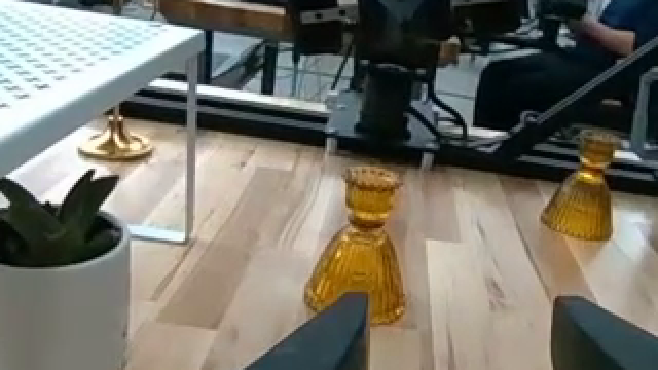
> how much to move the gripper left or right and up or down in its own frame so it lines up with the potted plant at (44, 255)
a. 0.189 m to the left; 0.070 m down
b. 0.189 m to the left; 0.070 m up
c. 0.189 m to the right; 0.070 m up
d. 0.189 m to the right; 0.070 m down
a
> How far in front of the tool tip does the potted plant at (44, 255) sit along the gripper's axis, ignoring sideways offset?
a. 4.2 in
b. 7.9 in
b
